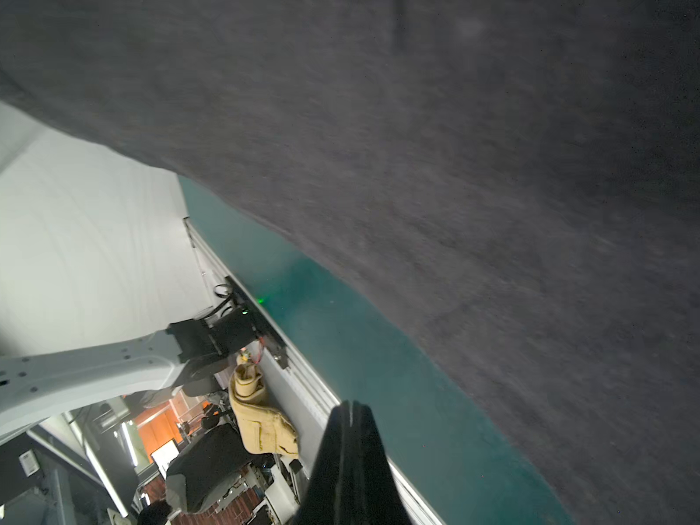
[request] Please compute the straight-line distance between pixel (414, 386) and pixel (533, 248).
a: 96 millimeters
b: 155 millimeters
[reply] b
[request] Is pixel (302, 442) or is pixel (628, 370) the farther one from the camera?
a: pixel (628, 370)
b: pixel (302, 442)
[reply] b
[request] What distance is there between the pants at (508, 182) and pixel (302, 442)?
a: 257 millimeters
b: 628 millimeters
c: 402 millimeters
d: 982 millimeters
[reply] b
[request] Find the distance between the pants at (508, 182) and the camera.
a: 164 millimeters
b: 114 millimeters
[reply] b
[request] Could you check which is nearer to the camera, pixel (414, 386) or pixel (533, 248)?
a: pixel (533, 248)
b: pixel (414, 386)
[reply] a
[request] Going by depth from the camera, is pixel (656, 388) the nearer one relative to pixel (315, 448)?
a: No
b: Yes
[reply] b
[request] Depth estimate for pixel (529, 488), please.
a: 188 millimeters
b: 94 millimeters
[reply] a
